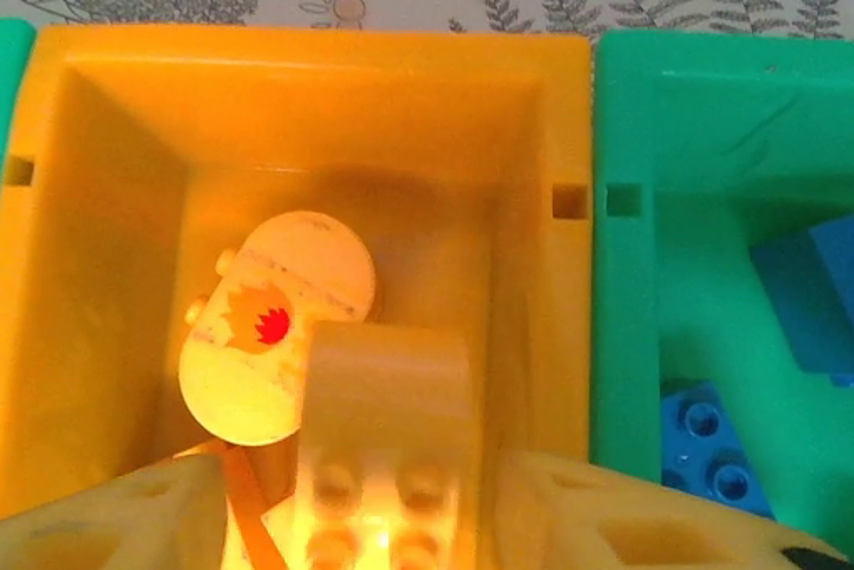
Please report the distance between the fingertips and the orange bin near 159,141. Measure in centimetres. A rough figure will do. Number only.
12
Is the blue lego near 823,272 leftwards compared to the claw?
No
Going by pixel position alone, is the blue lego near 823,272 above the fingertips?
Yes
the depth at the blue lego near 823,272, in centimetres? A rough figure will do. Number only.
16
